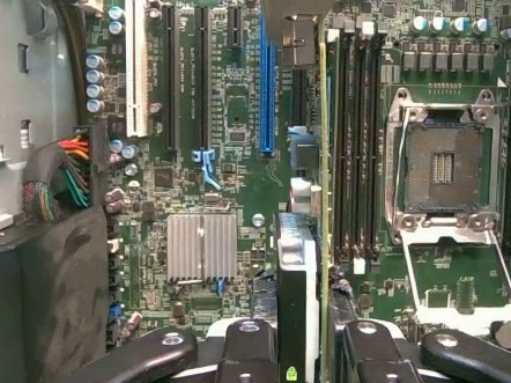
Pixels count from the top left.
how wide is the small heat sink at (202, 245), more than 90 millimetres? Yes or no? no
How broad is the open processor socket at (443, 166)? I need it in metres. roughly 0.077 metres
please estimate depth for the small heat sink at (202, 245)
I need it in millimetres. roughly 296 millimetres
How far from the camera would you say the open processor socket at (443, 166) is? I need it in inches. roughly 11.8 inches
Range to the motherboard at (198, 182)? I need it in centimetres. roughly 29.6 centimetres
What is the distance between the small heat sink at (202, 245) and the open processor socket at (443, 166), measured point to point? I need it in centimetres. roughly 16.6 centimetres
